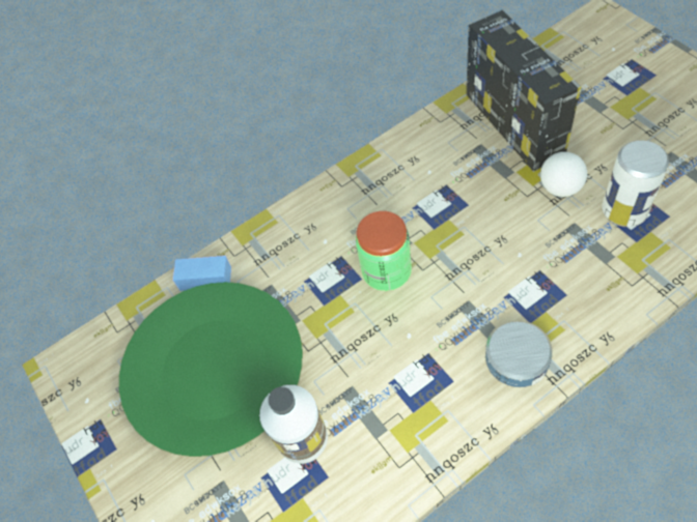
Can you tell how far the can near (518,353) is from the camera? Round it.
91 cm
Find how much deeper the spot at (183,243) is than the jar near (384,250) in this image. Round it.
136 cm
Tell me how far into the scene the ball near (563,174) sits, measured from the camera. Round it.
102 cm
Give an estimate of the distance between the spot at (165,439) and the ball near (563,174). Round it.
67 cm
Measure the jar near (384,250) to the spot at (224,296), straight line. Round it.
26 cm
Work out how far the block near (201,271) is from the camera's viewpoint. Round it.
104 cm
